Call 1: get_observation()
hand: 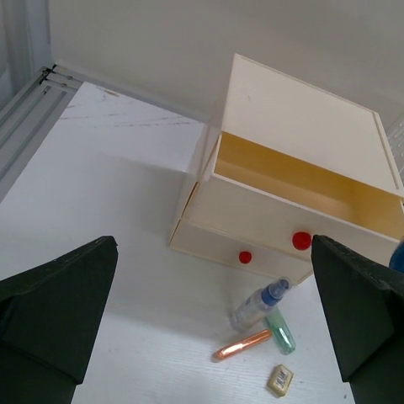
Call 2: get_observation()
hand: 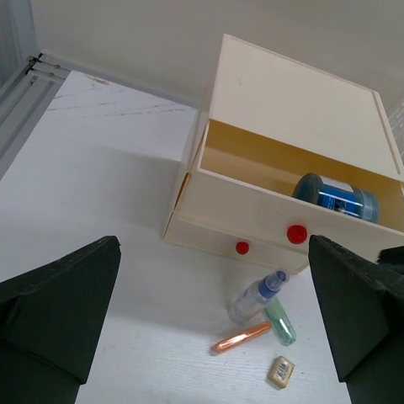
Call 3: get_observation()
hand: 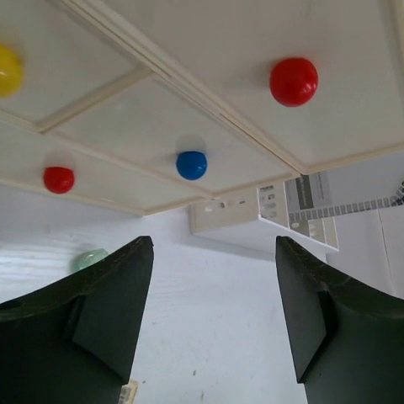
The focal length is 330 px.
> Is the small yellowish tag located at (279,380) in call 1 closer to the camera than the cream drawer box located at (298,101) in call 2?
no
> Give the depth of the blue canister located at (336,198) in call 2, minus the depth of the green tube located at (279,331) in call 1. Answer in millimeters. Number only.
-160
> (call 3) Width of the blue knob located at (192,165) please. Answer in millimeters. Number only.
19
